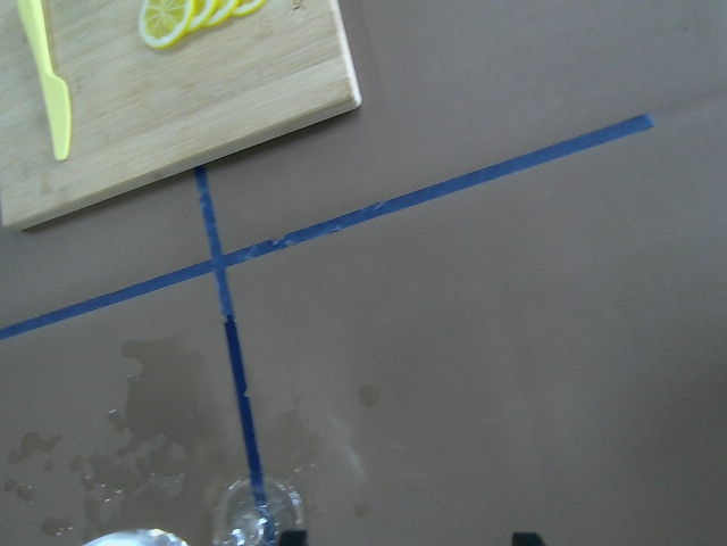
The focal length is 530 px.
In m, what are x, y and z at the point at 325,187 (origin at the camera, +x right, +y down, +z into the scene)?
(-0.030, -0.064, 0.401)

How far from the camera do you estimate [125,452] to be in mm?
415

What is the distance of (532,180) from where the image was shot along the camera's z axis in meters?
0.360

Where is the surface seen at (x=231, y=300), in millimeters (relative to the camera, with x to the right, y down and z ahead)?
(-104, 23, 409)

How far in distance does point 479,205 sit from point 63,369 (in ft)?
1.201

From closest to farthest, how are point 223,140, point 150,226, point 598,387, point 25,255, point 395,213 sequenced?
1. point 598,387
2. point 395,213
3. point 223,140
4. point 150,226
5. point 25,255

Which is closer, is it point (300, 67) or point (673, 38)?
point (673, 38)

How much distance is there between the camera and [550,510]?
330 millimetres

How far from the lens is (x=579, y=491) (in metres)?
0.327

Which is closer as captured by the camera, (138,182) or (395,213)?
(395,213)

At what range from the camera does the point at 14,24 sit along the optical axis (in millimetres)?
488

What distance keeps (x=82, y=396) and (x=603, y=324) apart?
1.326ft

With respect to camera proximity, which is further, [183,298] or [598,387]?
[183,298]

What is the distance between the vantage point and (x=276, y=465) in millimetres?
381

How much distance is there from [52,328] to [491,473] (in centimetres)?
37.6

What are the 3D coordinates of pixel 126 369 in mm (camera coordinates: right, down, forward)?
(-193, 79, 425)

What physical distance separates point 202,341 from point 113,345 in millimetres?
83

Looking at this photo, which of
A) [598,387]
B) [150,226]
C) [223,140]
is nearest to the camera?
[598,387]

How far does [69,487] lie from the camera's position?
42.4 cm

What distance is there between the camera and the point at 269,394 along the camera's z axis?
39.0cm

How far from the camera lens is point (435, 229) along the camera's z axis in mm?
373

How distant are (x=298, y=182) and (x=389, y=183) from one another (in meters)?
0.072

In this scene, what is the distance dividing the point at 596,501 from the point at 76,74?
0.523 m
